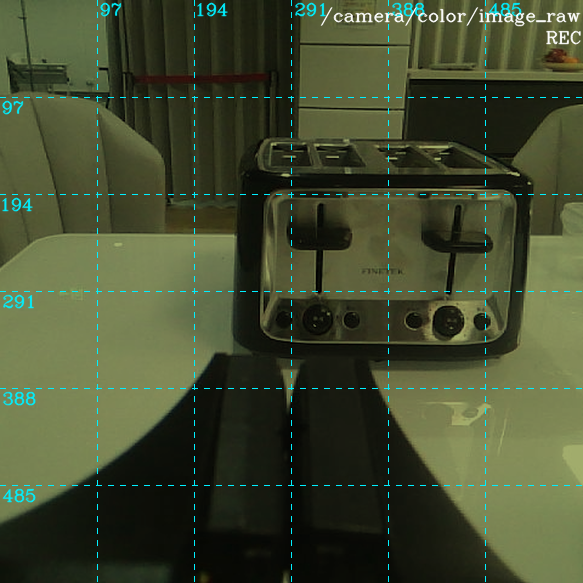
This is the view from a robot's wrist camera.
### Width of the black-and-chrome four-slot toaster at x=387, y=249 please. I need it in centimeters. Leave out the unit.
25.3

